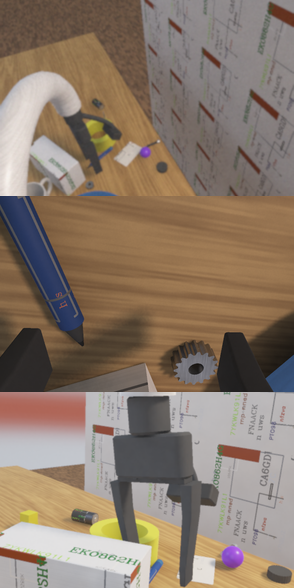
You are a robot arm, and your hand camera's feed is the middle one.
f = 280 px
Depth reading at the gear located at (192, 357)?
As far as I can tell, the gear located at (192, 357) is 150 mm from the camera.
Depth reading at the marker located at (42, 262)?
As far as I can tell, the marker located at (42, 262) is 109 mm from the camera.
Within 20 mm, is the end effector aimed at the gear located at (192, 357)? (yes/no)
No.
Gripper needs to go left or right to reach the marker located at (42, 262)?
The marker located at (42, 262) is positioned to the gripper's left.
